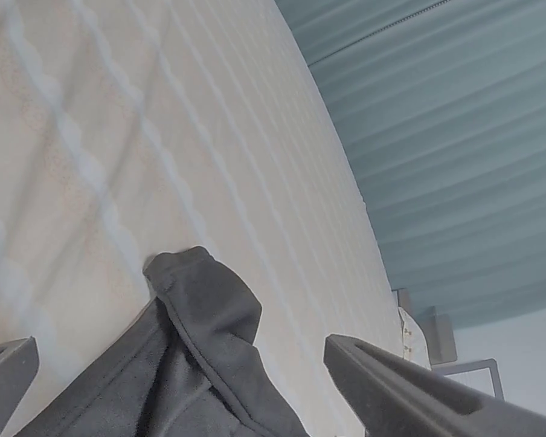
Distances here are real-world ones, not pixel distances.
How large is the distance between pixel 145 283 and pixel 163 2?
0.324 metres

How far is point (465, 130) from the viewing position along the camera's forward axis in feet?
4.462

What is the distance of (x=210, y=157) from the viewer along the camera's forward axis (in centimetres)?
30.0

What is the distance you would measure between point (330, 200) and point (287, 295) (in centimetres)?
38.1

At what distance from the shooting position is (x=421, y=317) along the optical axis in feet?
6.186

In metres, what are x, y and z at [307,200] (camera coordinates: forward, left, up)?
(0.555, -0.060, 0.031)

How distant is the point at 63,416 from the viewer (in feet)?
0.370

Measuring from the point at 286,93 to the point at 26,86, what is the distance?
594 millimetres

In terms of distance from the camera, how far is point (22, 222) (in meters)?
0.120

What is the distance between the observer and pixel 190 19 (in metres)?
0.351

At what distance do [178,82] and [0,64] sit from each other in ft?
0.601

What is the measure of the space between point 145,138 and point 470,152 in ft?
5.181

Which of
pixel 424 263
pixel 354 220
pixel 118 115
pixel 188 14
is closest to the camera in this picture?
pixel 118 115

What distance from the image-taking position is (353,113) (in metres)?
1.453

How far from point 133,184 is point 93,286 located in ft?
0.256

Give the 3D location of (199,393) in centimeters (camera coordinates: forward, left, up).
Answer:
(20.1, 4.6, -12.4)

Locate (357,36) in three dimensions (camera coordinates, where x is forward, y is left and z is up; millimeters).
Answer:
(1291, -413, 789)

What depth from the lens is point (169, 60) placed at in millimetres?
280

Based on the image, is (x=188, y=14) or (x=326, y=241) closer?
(x=188, y=14)

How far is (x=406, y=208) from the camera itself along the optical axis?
1592 mm

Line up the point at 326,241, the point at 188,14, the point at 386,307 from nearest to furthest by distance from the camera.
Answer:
the point at 188,14 < the point at 326,241 < the point at 386,307

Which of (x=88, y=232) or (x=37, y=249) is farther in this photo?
(x=88, y=232)
